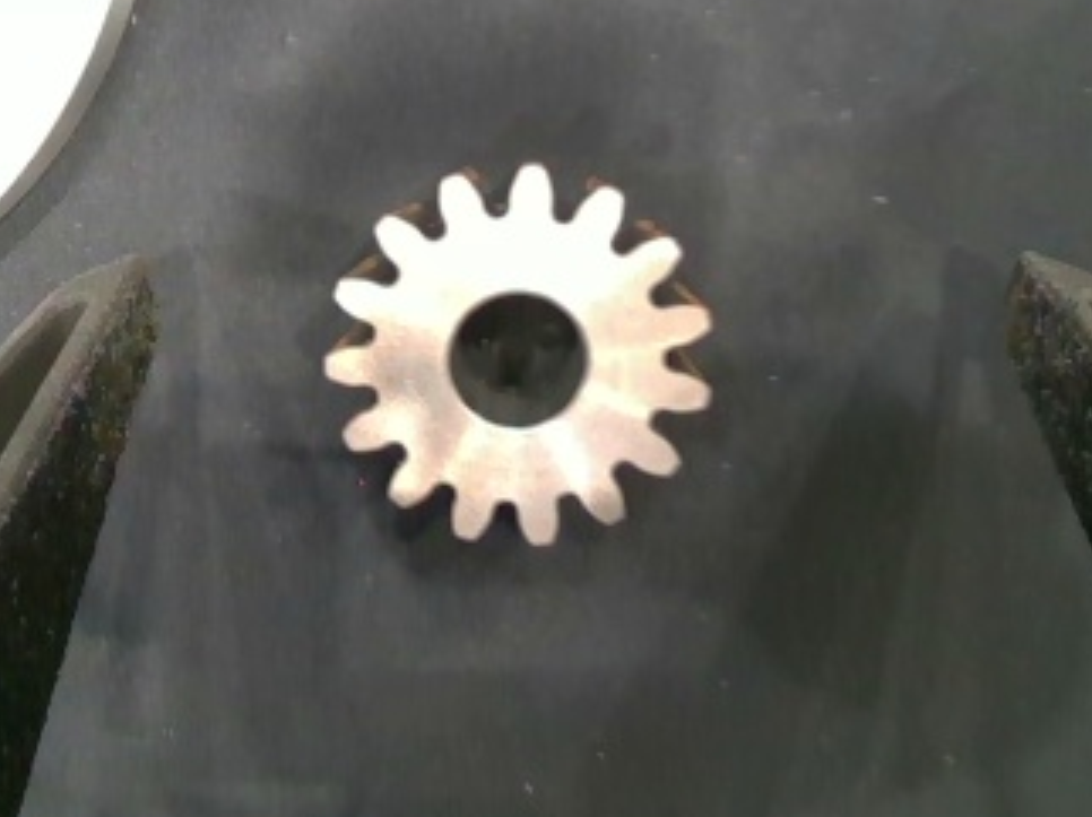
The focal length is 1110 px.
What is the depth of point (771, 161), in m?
0.14
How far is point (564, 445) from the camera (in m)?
0.12
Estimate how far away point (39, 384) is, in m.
0.10
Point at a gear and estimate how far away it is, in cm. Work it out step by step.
Pixel: (517, 255)
Edges: (512, 502), (526, 167)
Size in the image = √((526 − 512)² + (502 − 167)²) = 335 px
Actual size ≈ 3.7 cm
Distance = focal length × actual size ÷ size in the image = 1110 × 3.7 ÷ 335 = 12.3 cm
